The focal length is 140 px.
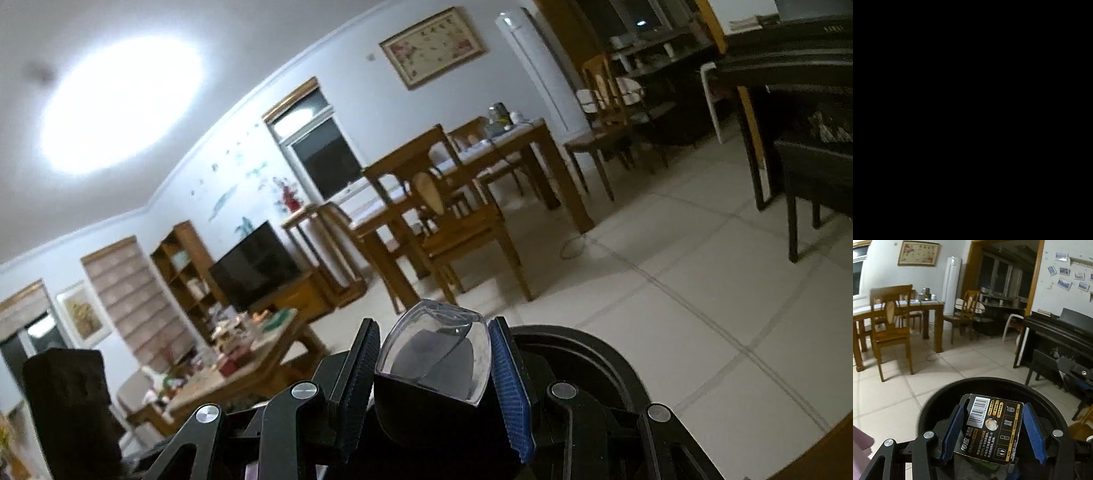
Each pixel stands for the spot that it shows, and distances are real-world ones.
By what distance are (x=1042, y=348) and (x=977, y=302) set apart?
5.516 ft

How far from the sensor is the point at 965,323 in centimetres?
306.1

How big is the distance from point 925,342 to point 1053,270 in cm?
248.8

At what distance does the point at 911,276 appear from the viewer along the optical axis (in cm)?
274.6

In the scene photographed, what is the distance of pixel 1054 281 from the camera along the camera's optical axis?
1.620 metres

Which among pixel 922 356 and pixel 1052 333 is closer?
pixel 1052 333

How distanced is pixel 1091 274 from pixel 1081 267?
0.575ft

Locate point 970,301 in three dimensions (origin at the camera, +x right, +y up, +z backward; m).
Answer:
(-0.072, 1.169, -2.680)

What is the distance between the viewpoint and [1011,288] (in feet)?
14.423

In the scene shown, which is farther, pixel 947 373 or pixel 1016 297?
pixel 1016 297

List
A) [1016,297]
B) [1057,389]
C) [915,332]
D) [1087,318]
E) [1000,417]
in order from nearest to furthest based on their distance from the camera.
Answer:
[1000,417] < [1087,318] < [1057,389] < [915,332] < [1016,297]

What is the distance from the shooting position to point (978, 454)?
0.089 m

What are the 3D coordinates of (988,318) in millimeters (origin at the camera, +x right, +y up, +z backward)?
(319, 896, -2960)

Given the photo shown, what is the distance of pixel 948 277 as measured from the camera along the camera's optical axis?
2.981 meters

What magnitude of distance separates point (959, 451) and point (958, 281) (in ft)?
12.507

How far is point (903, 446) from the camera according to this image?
0.071 metres

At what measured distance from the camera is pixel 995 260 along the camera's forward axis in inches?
145.42

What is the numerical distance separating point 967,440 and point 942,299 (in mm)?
3675

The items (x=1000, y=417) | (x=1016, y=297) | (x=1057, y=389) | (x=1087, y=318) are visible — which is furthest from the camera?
(x=1016, y=297)

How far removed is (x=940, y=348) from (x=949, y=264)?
225.9cm

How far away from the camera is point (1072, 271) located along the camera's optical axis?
4.377 feet

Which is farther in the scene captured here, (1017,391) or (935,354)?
(935,354)

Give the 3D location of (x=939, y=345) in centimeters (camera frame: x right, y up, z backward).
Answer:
(-51.8, 22.6, -216.6)
